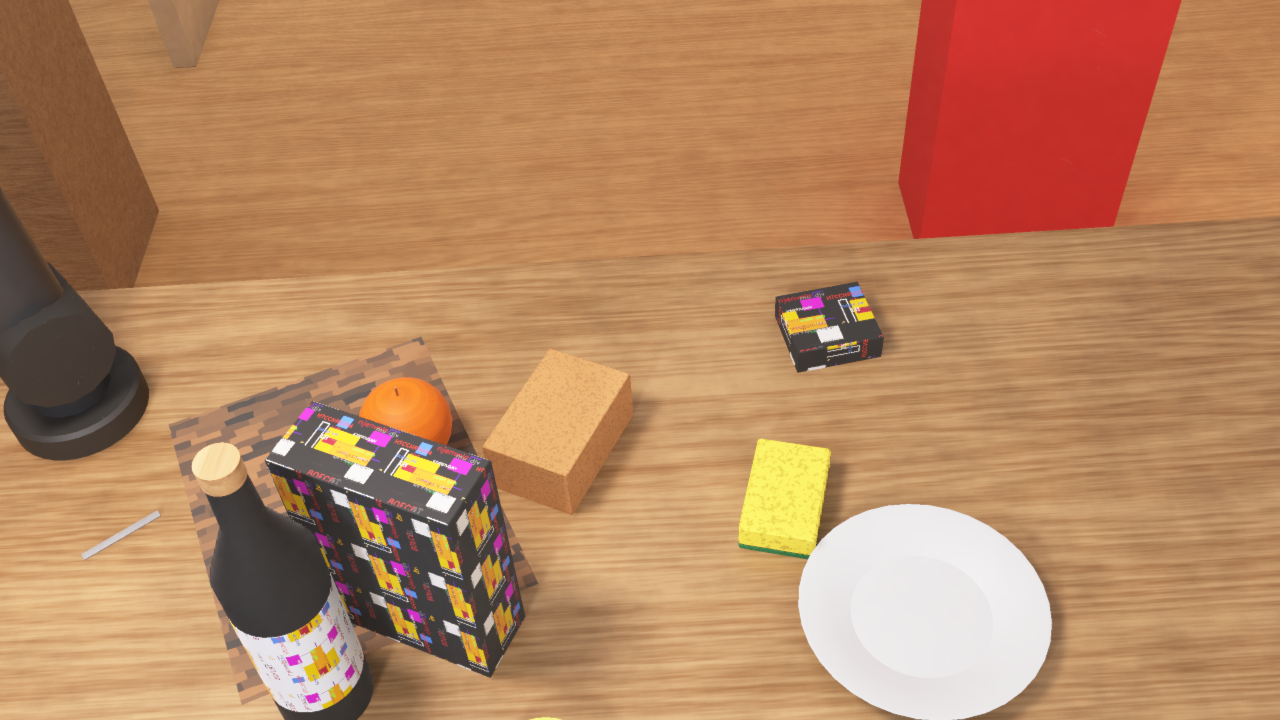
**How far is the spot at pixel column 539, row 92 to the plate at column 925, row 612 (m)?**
About 2.27 m apart.

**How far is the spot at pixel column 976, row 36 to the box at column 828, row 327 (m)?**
About 1.22 m apart.

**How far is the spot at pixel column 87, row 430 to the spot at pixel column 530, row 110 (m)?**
About 1.99 m apart.

